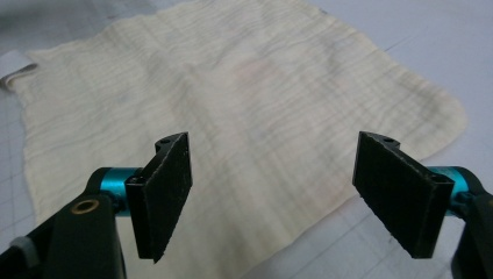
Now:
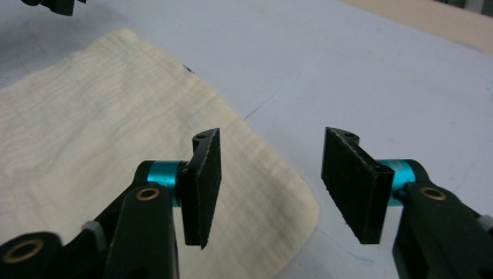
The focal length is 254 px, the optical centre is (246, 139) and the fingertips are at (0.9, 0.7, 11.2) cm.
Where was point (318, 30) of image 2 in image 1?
out of view
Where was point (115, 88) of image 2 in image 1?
[258, 20]
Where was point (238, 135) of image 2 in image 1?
[381, 61]
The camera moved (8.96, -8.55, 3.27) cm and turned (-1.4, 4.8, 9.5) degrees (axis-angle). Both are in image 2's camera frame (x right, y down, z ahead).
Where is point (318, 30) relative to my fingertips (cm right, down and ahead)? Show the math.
In image 1: out of view, so can't triangulate
Estimated depth ≈ 24.6 cm
Right of the camera = (x - centre x) * depth / focal length = (318 - 246) * 24.6 / 254 = 7.0 cm
Down from the camera = (y - centre y) * depth / focal length = (30 - 139) * 24.6 / 254 = -10.6 cm
From the fingertips = (right, down, depth) - fingertips = (7.0, -10.6, 24.6) - (0.9, 0.7, 11.2) = (6.1, -11.3, 13.4) cm
Between the fingers? no
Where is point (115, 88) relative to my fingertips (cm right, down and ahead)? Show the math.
In image 1: (258, 20)
Lens distortion: small
Corrected for the turn = (258, 20) rotated by (1.4, -4.8, -9.5) degrees = (216, 13)
Disparity in x = 216 - 115 = 101 px
Pixels from centre = 216 - 246 = -30 px
Depth = (focal length * move right - pixels from centre * move ahead) / disparity = (254 * 8.96 - (-30) * 3.27) / 101 = (2275.84 - (-98.1)) / 101 = 2373.94 / 101 = 23.5 cm
Right of the camera = (x - centre x) * depth / focal length = (115 - 246) * 23.5 / 254 = -12.1 cm
Down from the camera = (y - centre y) * depth / focal length = (88 - 139) * 23.5 / 254 = -4.7 cm
From the fingertips = (right, down, depth) - fingertips = (-12.1, -4.7, 23.5) - (0.9, 0.7, 11.2) = (-13.0, -5.4, 12.3) cm
Between the fingers? no
